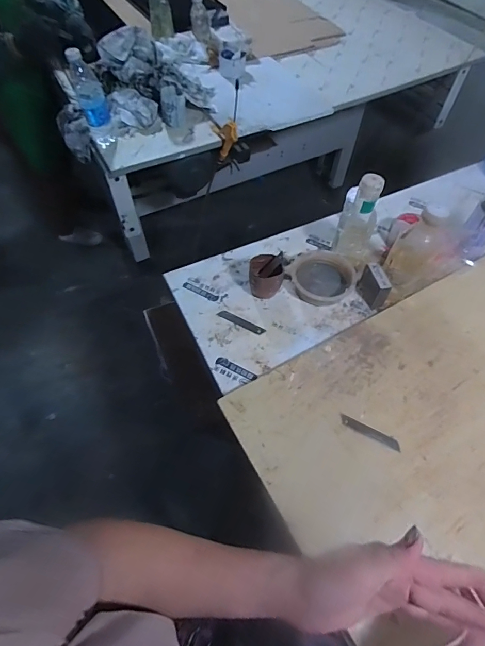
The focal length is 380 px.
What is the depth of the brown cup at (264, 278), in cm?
75.9
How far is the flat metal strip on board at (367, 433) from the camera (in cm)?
61.4
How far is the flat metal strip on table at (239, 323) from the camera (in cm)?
73.8
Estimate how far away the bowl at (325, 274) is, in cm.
77.4
